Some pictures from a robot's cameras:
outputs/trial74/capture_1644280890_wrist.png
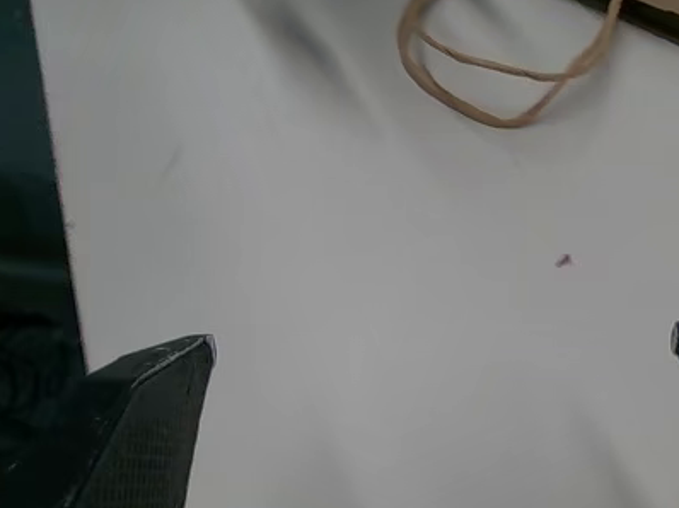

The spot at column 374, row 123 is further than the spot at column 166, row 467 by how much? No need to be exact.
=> 7 in
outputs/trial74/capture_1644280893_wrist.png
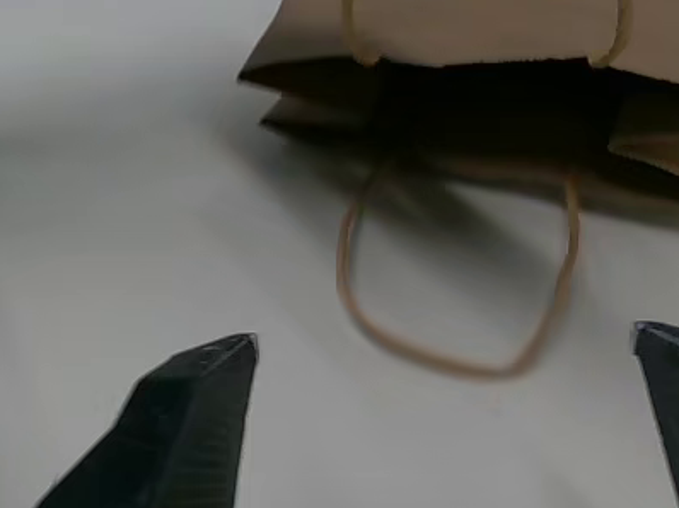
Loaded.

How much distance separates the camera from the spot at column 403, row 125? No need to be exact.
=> 11 in
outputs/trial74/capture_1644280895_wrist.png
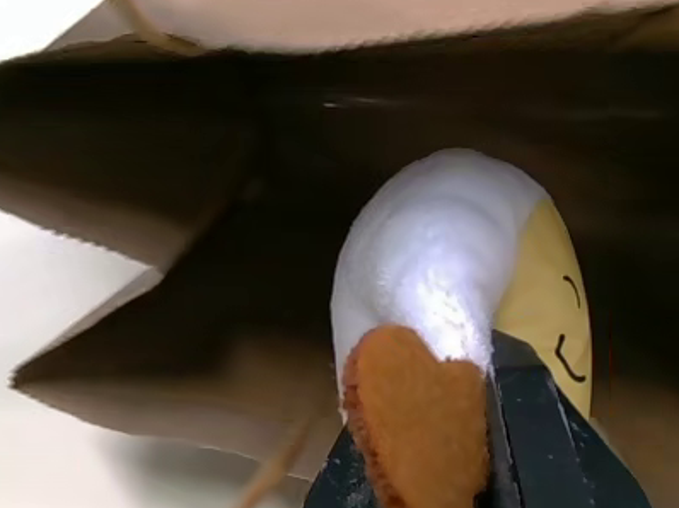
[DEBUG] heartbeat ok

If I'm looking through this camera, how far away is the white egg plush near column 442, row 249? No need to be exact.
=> 4 in
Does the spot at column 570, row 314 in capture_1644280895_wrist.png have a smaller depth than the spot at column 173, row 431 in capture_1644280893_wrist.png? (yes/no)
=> no
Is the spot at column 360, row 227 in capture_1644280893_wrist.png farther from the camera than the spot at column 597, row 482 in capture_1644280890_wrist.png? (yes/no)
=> yes
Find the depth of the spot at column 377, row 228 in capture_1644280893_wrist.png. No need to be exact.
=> 10 in
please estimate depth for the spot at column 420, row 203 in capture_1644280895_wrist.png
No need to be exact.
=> 4 in
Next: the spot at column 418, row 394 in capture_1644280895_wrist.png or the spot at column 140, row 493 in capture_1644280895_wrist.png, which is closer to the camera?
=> the spot at column 418, row 394 in capture_1644280895_wrist.png
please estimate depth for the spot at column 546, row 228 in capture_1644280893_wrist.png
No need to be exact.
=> 10 in
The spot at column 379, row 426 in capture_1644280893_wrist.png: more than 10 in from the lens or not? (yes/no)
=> no
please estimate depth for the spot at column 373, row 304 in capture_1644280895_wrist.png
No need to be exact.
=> 4 in
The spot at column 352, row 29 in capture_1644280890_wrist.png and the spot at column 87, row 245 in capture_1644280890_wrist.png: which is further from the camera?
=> the spot at column 352, row 29 in capture_1644280890_wrist.png
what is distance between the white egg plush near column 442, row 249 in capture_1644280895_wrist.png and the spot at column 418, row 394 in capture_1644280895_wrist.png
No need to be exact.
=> 1 in
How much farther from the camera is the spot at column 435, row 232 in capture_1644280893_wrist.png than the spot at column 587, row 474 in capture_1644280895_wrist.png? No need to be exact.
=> 7 in
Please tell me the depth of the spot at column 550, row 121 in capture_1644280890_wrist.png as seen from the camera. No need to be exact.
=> 10 in
